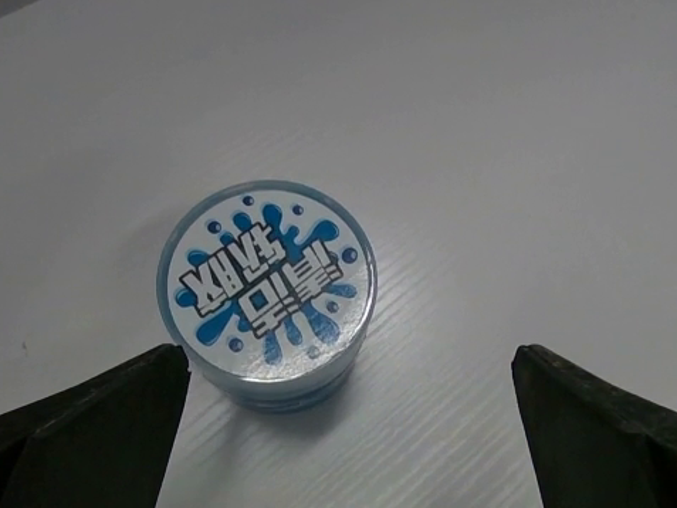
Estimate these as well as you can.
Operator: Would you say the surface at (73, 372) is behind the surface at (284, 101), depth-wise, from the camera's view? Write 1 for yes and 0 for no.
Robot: 0
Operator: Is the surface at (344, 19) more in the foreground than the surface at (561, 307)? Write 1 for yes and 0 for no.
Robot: 0
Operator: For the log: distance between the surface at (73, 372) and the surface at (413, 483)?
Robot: 0.138 m.
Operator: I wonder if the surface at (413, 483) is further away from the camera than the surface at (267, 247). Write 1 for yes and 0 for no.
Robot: 1
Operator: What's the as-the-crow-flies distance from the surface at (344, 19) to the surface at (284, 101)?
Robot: 0.060 m.
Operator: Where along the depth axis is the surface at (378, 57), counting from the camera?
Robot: 0.286 m.
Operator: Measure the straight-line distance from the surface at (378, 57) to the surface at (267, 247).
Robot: 0.158 m.
